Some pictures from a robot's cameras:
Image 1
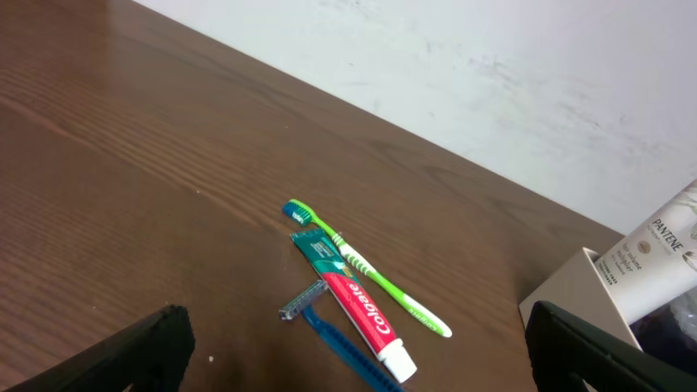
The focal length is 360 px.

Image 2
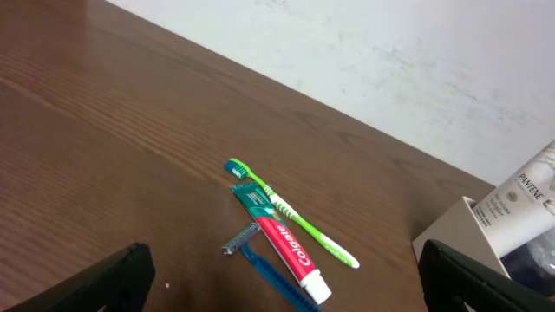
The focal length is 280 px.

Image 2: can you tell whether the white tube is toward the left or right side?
right
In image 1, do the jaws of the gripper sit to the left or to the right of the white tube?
left
